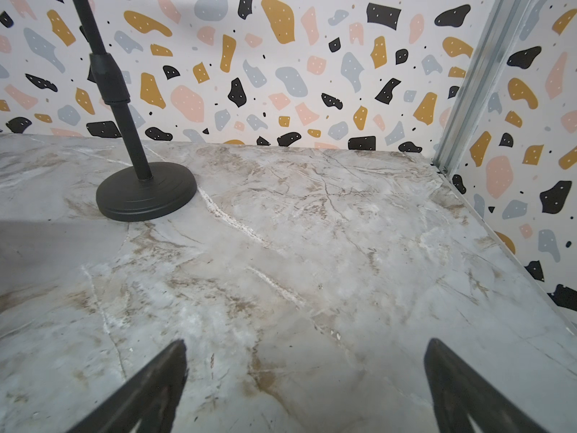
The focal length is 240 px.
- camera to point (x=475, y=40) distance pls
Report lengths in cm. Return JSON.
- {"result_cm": 37.2}
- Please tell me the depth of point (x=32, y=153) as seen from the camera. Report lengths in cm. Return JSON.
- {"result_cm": 41.7}
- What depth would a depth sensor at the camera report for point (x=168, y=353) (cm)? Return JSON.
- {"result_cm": 8.8}
